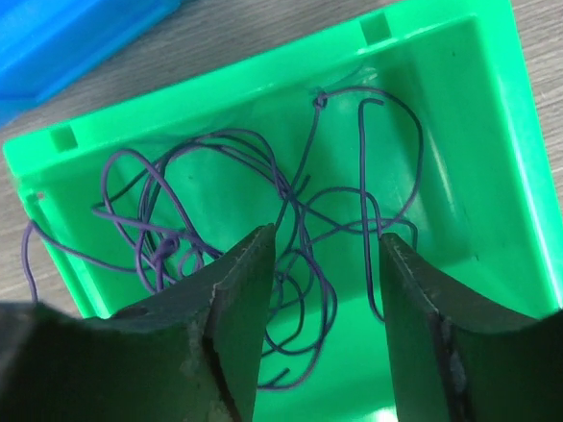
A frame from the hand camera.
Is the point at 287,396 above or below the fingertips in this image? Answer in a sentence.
The point at 287,396 appears below the fingertips in the image.

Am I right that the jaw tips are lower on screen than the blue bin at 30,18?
Yes.

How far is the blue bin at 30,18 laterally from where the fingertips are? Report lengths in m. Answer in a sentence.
The off-center distance of the blue bin at 30,18 from the gripper centerline is 0.092 metres left.

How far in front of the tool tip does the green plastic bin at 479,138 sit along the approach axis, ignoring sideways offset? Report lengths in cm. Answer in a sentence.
The forward offset of the green plastic bin at 479,138 from the gripper's fingertips along the tool axis is 1.6 centimetres.

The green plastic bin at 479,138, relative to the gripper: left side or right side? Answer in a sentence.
In this image, the green plastic bin at 479,138 sits on the gripper's right.

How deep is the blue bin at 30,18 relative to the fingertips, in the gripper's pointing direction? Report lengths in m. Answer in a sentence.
The along-axis distance from the fingertips to the blue bin at 30,18 works out to 0.042 metres.

